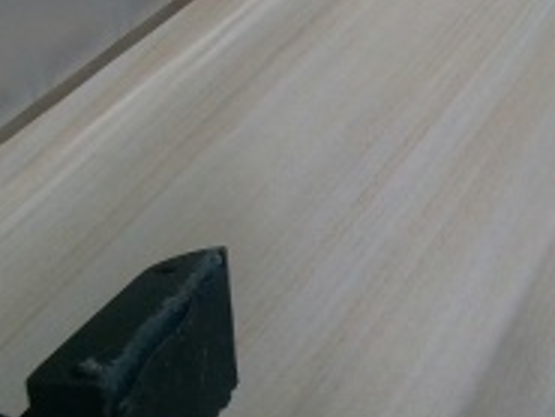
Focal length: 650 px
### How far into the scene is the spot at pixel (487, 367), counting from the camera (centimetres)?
13

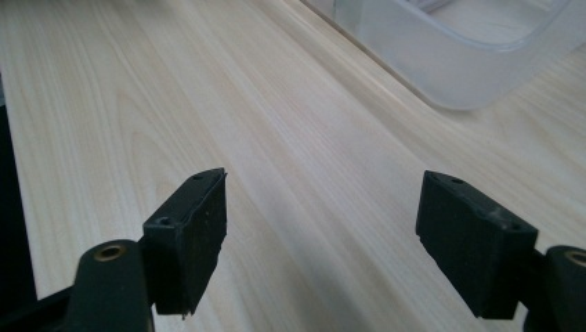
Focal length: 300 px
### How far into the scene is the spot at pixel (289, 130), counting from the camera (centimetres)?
17

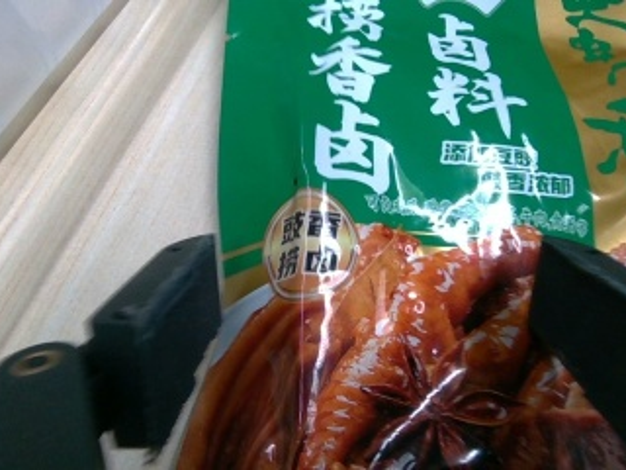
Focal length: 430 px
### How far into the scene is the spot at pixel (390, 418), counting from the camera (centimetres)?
8

